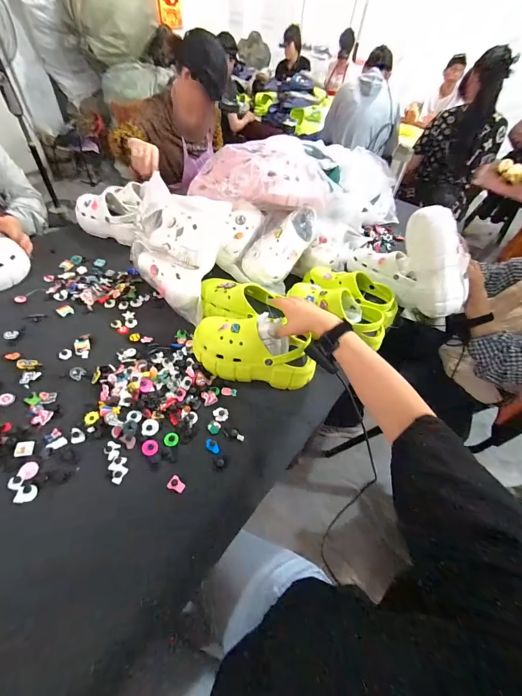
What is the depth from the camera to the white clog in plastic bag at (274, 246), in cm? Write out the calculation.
Edge pixels: (310, 208), (253, 281)
Actual size parallel to the image plane ≈ 23.8 cm
Size in the image = √((310 − 253)² + (281 − 208)²) = 93 px
Focal length ≈ 290 px
Distance = focal length × actual size / size in the image = 290 × 23.8 / 93 = 74.2 cm
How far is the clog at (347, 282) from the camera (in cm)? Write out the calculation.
Edge pixels: (310, 269), (395, 318)
Actual size parallel to the image plane ≈ 25.3 cm
Size in the image = √((395 − 310)² + (318 − 269)²) = 98 px
Distance = focal length × actual size / size in the image = 290 × 25.3 / 98 = 74.9 cm
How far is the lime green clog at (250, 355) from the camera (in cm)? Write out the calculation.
Edge pixels: (192, 343), (315, 363)
Actual size parallel to the image plane ≈ 25.6 cm
Size in the image = √((315 − 192)² + (363 − 343)²) = 125 px
Distance = focal length × actual size / size in the image = 290 × 25.6 / 125 = 59.4 cm
